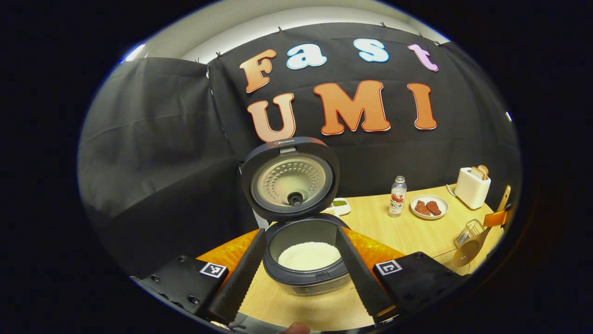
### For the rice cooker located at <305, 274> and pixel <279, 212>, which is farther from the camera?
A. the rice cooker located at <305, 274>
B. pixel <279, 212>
B

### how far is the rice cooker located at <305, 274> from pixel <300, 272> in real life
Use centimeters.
1.2 cm

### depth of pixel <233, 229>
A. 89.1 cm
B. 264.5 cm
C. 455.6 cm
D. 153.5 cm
A

